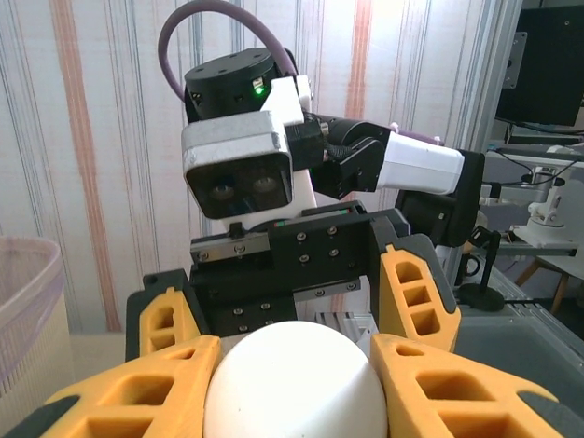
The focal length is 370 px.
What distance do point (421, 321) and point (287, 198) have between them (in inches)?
3.09

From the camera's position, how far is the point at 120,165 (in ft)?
2.358

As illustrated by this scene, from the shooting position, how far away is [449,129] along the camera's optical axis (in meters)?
0.742

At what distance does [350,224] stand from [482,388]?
12.5 cm

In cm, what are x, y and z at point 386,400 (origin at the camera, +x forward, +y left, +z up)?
(7.4, -1.9, -3.7)

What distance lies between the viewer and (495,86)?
2.262 feet

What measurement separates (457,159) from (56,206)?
29.49 inches

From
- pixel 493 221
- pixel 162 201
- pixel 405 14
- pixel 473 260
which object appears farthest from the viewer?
pixel 493 221

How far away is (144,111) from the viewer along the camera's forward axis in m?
0.686

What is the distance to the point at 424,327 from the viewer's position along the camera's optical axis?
6.19 inches

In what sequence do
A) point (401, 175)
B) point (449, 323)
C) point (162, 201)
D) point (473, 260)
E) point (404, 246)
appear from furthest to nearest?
point (473, 260), point (162, 201), point (401, 175), point (404, 246), point (449, 323)

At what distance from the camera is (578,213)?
4.043 feet

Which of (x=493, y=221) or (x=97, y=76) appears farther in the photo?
(x=493, y=221)

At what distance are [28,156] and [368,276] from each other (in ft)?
2.492

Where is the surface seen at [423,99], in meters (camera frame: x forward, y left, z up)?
(0.716, -0.259, 0.237)

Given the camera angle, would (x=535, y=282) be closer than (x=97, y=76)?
No

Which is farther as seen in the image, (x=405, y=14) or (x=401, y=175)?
(x=405, y=14)

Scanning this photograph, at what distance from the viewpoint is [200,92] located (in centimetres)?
21.0

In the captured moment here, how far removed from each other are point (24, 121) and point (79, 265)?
1.014 feet

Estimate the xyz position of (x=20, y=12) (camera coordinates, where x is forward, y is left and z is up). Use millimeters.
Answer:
(611, 462, 352)

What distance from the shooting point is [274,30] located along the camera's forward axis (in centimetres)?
65.2

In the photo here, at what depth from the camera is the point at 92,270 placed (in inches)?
31.34

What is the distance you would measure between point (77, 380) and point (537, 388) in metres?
0.782
